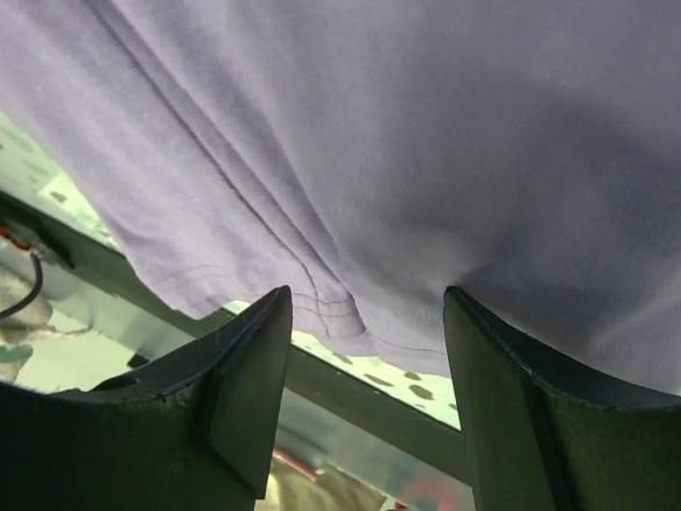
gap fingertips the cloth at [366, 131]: 5.9 centimetres.
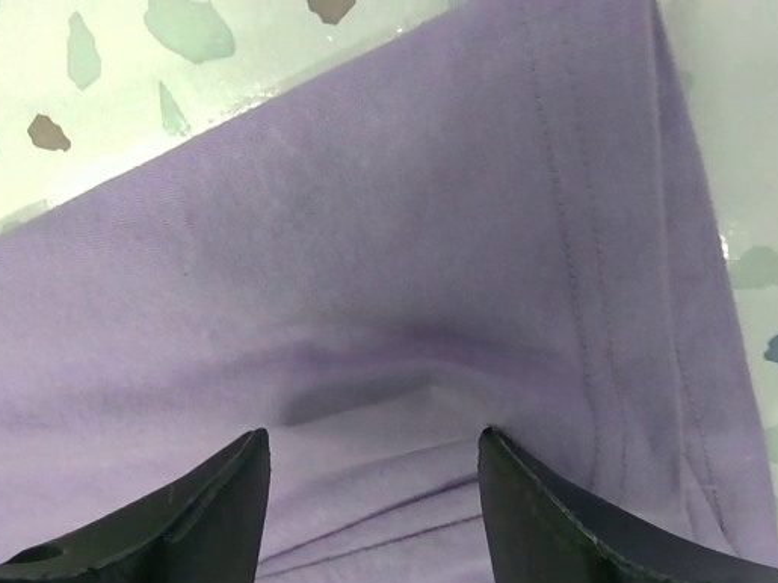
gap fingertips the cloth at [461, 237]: 5.4 centimetres.
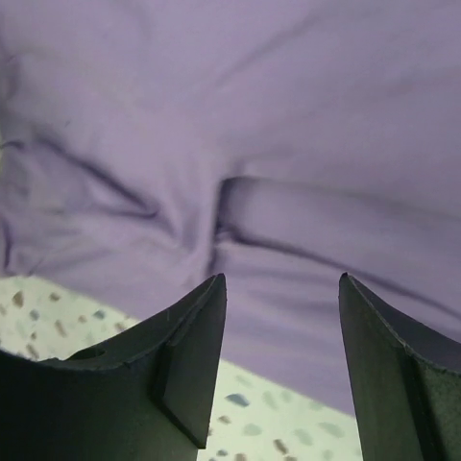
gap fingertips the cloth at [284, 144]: 8.9 centimetres.
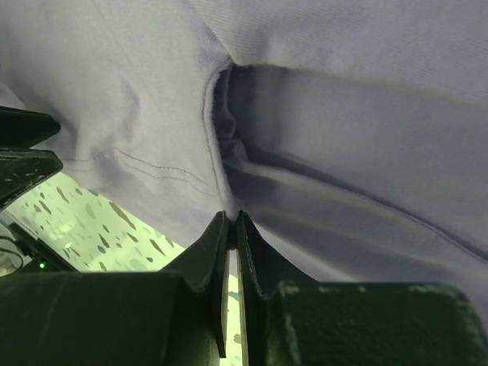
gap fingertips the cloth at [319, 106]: 6.6 centimetres.
